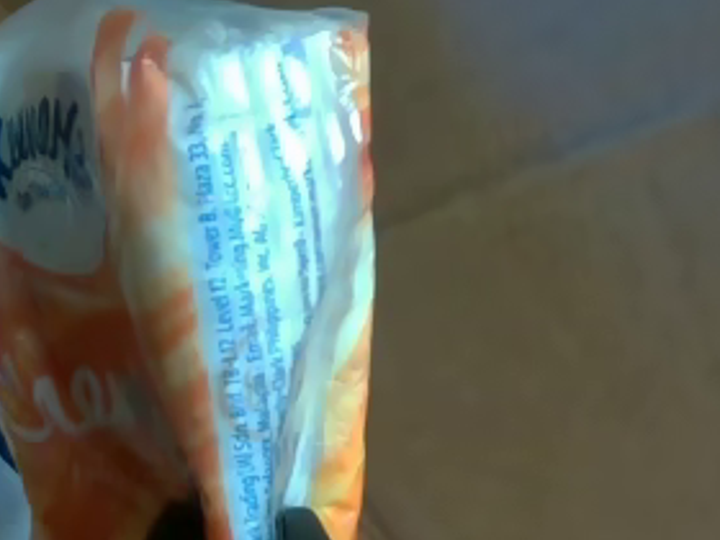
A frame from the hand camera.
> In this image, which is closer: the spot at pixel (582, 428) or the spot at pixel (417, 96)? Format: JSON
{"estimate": "spot at pixel (417, 96)"}
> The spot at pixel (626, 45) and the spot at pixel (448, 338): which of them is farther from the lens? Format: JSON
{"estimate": "spot at pixel (448, 338)"}
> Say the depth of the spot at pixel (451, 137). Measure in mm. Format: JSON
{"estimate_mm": 228}
